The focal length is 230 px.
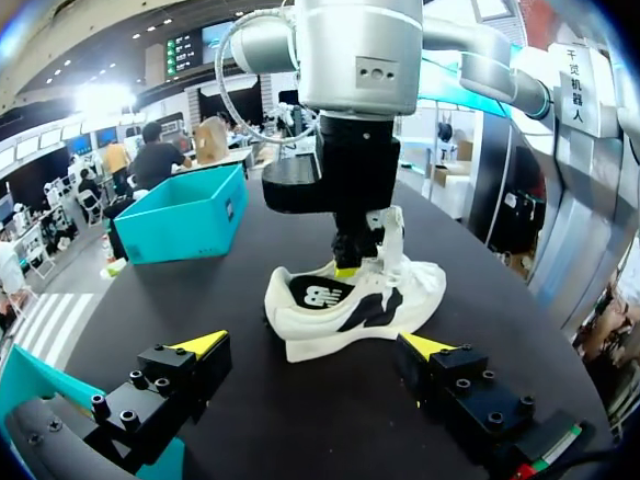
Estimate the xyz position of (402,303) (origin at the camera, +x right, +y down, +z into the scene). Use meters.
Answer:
(0.107, 0.081, 0.279)

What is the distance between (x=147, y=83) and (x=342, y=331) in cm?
820.2

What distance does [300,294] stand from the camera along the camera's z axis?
277 millimetres

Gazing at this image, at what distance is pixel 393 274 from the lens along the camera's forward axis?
267 mm

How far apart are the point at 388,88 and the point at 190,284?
469mm

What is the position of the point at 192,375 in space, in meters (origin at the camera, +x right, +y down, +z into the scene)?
(-0.043, 0.045, 0.060)

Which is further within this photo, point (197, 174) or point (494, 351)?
point (197, 174)

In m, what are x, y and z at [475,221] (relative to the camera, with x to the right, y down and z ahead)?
(1.458, -0.182, 1.827)

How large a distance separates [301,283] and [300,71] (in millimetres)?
235

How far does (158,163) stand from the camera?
1486 millimetres

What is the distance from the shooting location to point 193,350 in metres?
0.07

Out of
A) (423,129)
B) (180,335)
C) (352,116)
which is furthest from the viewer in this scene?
(423,129)

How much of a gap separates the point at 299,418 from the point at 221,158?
2.23 meters

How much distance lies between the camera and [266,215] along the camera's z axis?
2.252 feet

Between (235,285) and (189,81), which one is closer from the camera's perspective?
(235,285)

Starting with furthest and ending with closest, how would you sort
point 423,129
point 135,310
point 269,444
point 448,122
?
point 423,129, point 448,122, point 135,310, point 269,444

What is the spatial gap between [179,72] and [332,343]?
25.666 feet

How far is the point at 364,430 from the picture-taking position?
0.629ft

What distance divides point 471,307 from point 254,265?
0.43m

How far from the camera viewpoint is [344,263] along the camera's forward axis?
0.821 feet

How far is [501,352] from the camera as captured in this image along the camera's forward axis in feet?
0.80

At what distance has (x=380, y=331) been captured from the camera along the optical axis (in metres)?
0.29

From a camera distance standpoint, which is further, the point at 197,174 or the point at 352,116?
the point at 197,174
